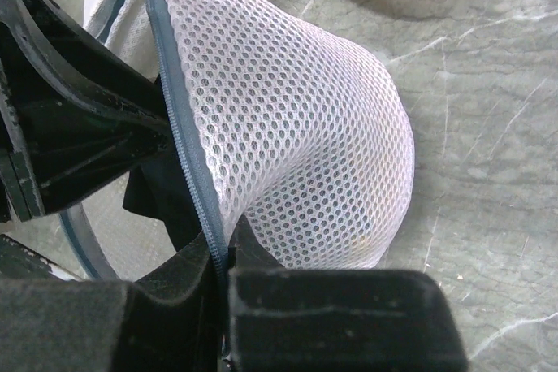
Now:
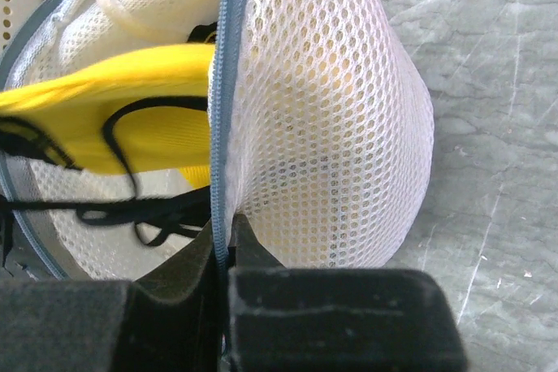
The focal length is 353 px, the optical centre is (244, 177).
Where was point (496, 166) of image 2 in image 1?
[435, 194]
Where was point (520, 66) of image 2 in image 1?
[448, 118]
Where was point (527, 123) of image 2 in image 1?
[455, 161]
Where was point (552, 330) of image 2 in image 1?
[478, 319]
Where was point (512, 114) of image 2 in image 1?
[445, 154]
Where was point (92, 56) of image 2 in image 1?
hidden
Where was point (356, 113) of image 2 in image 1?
[334, 162]
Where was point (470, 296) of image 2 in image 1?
hidden
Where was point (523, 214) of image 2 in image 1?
[455, 231]
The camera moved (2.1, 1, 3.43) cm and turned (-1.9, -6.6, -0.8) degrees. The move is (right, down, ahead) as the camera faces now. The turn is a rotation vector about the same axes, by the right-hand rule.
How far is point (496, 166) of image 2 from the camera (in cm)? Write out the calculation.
Same point in image 1: (435, 194)
Lens distortion: small
Corrected for the turn = (435, 194) rotated by (1.9, 6.6, 0.8) degrees = (491, 186)
Shift in y = 186 − 166 = 20 px
Pixels from centre = 186 − 177 = 9 px
Depth = (focal length × move down − pixels from centre × move ahead) ÷ shift = (353 × 1 − 9 × 3.43) ÷ 20 = (353 − 30.87) ÷ 20 = 322.13 ÷ 20 = 16.1 cm
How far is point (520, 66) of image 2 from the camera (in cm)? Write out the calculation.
Same point in image 1: (448, 118)
Lens distortion: small
Corrected for the turn = (448, 118) rotated by (1.9, 6.6, 0.8) degrees = (509, 104)
Shift in y = 104 − 66 = 38 px
Pixels from centre = 104 − 177 = -73 px
Depth = (focal length × move down − pixels from centre × move ahead) ÷ shift = (353 × 1 − (-73) × 3.43) ÷ 38 = (353 − (-250.39)) ÷ 38 = 603.39 ÷ 38 = 15.9 cm
